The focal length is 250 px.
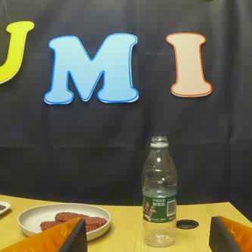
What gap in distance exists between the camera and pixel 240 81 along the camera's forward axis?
0.819 metres

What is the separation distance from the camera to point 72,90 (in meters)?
0.854

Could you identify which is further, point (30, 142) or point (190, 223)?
point (30, 142)

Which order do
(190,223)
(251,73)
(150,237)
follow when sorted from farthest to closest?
(251,73) > (190,223) > (150,237)

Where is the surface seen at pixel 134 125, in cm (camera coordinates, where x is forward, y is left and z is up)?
(84.2, -2.6, 0.1)

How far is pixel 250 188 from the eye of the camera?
0.778 meters

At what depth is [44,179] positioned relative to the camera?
2.752 ft

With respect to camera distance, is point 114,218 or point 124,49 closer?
point 114,218

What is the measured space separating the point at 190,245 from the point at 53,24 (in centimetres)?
92.5

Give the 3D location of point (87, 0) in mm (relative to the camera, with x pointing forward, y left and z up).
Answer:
(869, 165, 567)

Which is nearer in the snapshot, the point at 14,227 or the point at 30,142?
the point at 14,227

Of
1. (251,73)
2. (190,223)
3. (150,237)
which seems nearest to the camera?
(150,237)

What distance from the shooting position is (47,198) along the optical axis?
0.834 metres

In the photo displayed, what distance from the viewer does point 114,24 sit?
863 millimetres

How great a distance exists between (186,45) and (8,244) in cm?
87.5

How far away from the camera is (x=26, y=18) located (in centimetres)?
86.8

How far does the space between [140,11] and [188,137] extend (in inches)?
22.58

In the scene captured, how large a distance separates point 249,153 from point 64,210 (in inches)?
25.03

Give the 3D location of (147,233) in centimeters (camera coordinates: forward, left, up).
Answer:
(39.7, -3.3, -21.4)

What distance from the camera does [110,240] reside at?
1.387 feet

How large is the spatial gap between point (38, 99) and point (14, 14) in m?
0.449

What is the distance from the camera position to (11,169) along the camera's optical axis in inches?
33.16

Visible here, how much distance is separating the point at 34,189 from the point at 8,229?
1.389 ft
